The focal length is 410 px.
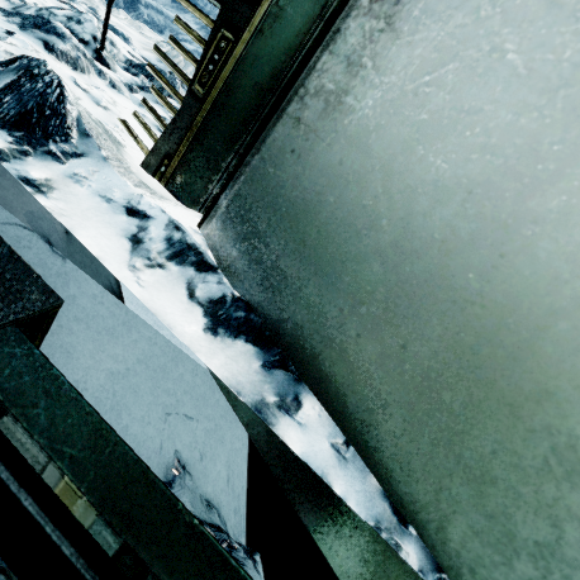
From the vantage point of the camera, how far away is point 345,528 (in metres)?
0.98

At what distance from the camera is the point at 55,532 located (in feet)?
2.29

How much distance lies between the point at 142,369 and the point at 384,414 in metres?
1.49

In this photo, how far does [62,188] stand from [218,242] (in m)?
0.44

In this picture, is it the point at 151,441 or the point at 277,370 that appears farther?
the point at 151,441

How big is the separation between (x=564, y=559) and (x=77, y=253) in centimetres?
269

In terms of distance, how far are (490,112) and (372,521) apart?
82cm

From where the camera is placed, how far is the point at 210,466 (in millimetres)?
2383

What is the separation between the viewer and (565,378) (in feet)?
2.46

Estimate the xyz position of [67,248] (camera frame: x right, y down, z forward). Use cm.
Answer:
(-142, -26, 245)

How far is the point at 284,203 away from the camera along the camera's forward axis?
1.05 meters

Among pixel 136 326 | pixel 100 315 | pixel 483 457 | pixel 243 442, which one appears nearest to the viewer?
pixel 483 457

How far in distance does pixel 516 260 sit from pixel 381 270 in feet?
0.82

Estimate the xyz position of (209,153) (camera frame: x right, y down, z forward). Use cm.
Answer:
(-27, -46, 131)

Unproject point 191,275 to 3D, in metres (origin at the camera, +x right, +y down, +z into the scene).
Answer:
(-0.27, -0.04, 1.09)

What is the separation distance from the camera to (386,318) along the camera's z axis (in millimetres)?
911

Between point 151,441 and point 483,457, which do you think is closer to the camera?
point 483,457

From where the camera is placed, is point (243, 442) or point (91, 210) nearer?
point (91, 210)

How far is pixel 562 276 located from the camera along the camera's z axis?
743mm

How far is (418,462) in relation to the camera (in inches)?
34.9

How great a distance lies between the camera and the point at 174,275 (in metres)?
1.05

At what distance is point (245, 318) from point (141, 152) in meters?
1.11

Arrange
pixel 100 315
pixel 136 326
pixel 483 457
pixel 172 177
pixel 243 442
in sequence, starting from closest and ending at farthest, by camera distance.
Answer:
pixel 483 457, pixel 172 177, pixel 100 315, pixel 136 326, pixel 243 442
